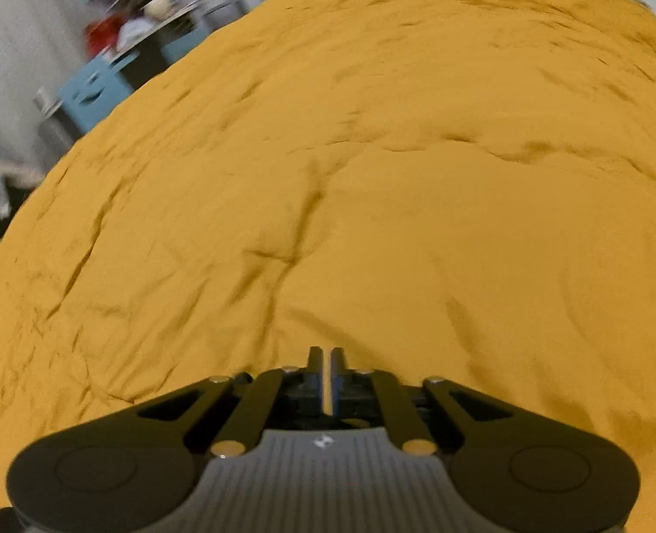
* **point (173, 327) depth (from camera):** 262 millimetres
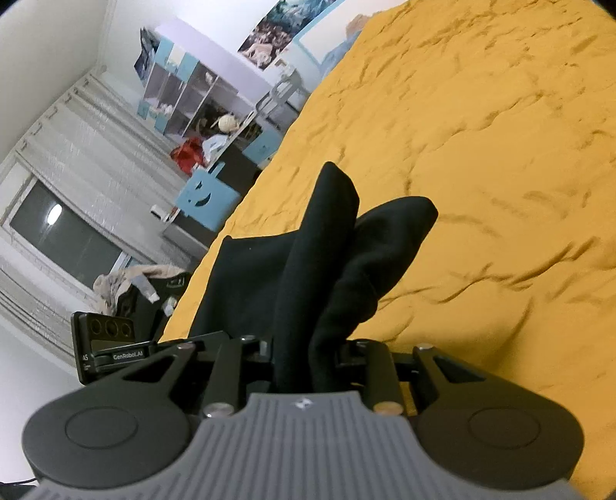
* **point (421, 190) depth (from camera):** 478 millimetres
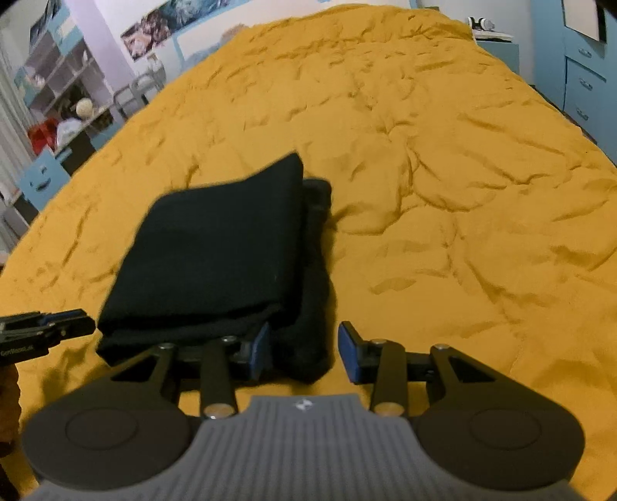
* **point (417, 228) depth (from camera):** 250 millimetres
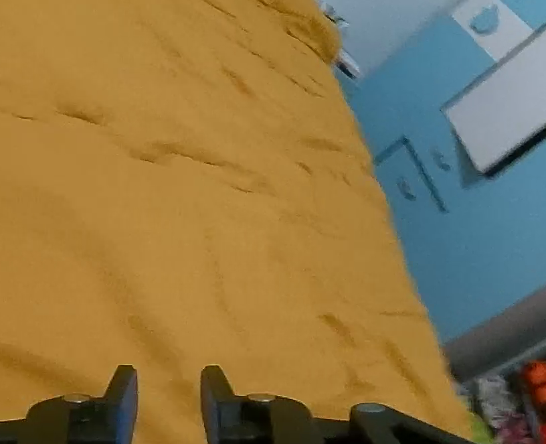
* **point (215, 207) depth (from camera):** 444 millimetres
